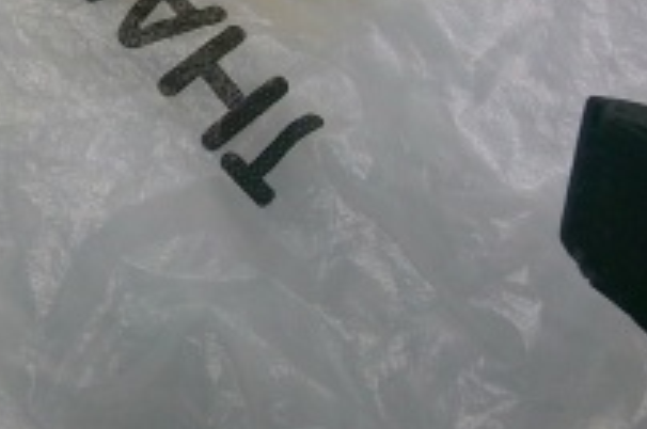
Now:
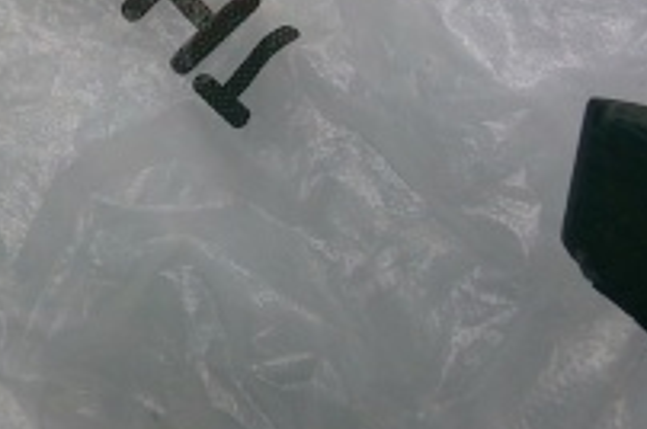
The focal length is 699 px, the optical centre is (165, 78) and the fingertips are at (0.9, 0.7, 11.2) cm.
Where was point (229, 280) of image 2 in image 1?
[249, 350]
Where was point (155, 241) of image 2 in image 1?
[180, 308]
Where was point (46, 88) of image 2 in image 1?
[81, 152]
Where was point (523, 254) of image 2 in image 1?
[524, 349]
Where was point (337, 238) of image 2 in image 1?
[354, 319]
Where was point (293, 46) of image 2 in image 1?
[317, 133]
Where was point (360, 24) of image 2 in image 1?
[379, 117]
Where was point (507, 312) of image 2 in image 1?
[509, 403]
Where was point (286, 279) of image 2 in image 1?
[304, 354]
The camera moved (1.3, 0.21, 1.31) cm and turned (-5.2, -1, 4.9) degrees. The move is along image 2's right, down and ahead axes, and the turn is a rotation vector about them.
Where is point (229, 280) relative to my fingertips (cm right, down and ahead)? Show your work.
Match in image 1: (249, 350)
Lens distortion: small
Without the rotation = (249, 350) rotated by (5.2, 1, -4.9) degrees = (278, 272)
Parallax in x = 278 − 229 = 49 px
Pixels from centre = 278 − 165 = 113 px
Depth = (focal length × move right − pixels from centre × move ahead) ÷ parallax = (699 × 1.3 − 113 × 1.31) ÷ 49 = (908.7 − 148.03) ÷ 49 = 760.67 ÷ 49 = 15.5 cm
Right of the camera = (x − centre x) × depth ÷ focal length = (229 − 165) × 15.5 ÷ 699 = 1.4 cm
Down from the camera = (y − centre y) × depth ÷ focal length = (280 − 78) × 15.5 ÷ 699 = 4.5 cm
From the fingertips = (right, down, depth) − fingertips = (1.4, 4.5, 15.5) − (0.9, 0.7, 11.2) = (0.5, 3.8, 4.3) cm
Would the fingertips close on that exact spot? no
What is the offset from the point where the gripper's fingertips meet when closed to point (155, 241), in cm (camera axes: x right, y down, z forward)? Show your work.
Match in image 1: (180, 308)
Lens distortion: small
Without the rotation = (180, 308) rotated by (5.2, 1, -4.9) degrees = (208, 237)
Parallax in x = 208 − 155 = 53 px
Pixels from centre = 208 − 165 = 43 px
Depth = (focal length × move right − pixels from centre × move ahead) ÷ parallax = (699 × 1.3 − 43 × 1.31) ÷ 53 = (908.7 − 56.33) ÷ 53 = 852.37 ÷ 53 = 16.1 cm
Right of the camera = (x − centre x) × depth ÷ focal length = (155 − 165) × 16.1 ÷ 699 = -0.2 cm
Down from the camera = (y − centre y) × depth ÷ focal length = (241 − 78) × 16.1 ÷ 699 = 3.8 cm
From the fingertips = (right, down, depth) − fingertips = (-0.2, 3.8, 16.1) − (0.9, 0.7, 11.2) = (-1.1, 3.1, 4.9) cm
Would the fingertips close on that exact spot? no
